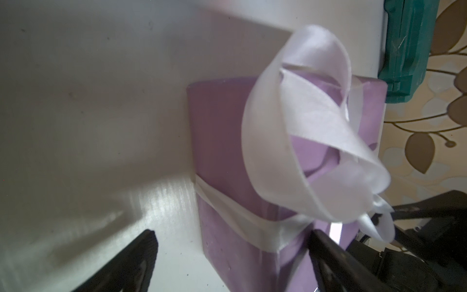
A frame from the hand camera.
1. Lateral shift needed to align the end effector with the lilac box at (245, 268)? Measure in centimetres. Positive means left.
-0.7
2. Guess how far the lilac box at (245, 268) is from the lens. Measure in centimetres.
9.0
